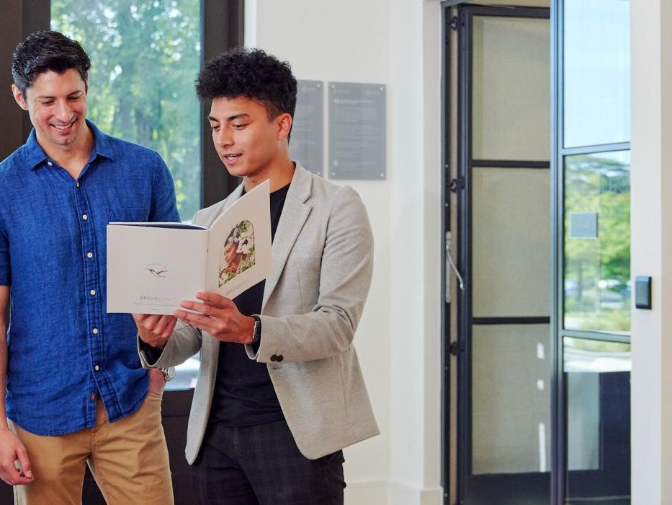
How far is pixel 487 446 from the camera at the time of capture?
4.41 m

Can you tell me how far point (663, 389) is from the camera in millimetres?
2960

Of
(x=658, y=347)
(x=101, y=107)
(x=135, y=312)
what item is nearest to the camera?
(x=135, y=312)

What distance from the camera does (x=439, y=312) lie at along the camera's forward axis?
429 cm

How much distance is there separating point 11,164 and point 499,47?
2.59 metres

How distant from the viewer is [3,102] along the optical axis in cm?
401

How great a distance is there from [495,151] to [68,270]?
99.1 inches

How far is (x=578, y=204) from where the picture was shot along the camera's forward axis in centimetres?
349

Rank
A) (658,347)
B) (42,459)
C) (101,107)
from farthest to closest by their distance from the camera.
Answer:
(101,107) → (658,347) → (42,459)

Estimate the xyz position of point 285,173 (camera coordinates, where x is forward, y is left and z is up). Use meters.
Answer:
(2.01, 0.10, 0.15)

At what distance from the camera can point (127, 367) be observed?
2.22 m

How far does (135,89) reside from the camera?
4.27m

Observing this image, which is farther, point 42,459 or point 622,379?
point 622,379

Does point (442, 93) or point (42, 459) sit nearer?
point (42, 459)

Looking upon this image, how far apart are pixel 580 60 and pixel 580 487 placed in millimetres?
1396

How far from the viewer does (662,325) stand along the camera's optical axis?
9.70ft

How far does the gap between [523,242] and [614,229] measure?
3.62ft

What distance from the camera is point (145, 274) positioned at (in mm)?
1781

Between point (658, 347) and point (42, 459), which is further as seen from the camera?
point (658, 347)

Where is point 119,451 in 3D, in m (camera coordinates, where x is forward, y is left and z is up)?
(2.23, 0.46, -0.42)

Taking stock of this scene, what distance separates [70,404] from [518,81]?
2.77m

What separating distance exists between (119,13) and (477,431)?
7.29 ft

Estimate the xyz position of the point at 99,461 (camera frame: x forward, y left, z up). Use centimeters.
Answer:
(224, 50, -44)
